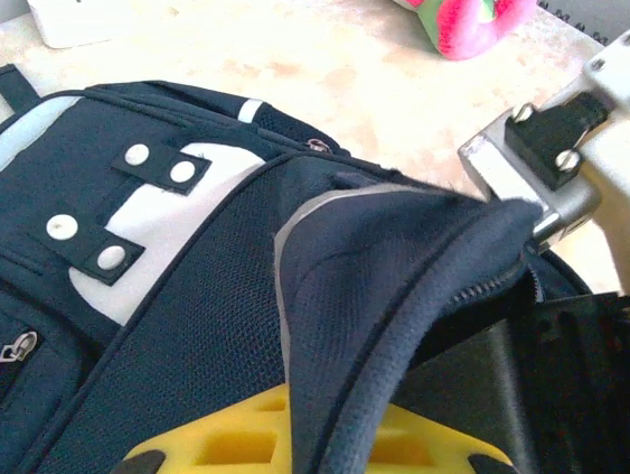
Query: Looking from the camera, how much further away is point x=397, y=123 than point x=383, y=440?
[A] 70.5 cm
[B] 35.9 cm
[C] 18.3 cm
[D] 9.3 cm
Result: B
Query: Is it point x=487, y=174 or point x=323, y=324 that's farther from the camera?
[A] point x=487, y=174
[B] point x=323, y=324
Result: A
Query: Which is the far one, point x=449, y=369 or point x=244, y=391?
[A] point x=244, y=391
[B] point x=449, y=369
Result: A
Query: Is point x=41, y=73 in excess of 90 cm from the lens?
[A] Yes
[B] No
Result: B
